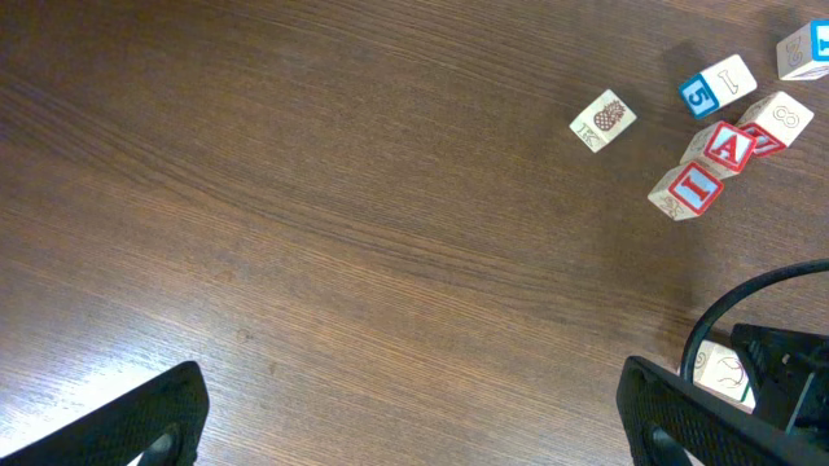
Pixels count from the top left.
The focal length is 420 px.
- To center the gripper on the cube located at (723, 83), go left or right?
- Right, as far as I can tell.
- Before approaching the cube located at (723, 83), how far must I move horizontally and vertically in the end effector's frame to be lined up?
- It's 0.227 metres to the right and 0.037 metres up.
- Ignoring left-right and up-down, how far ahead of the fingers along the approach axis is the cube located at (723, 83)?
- Looks like 0.254 metres.
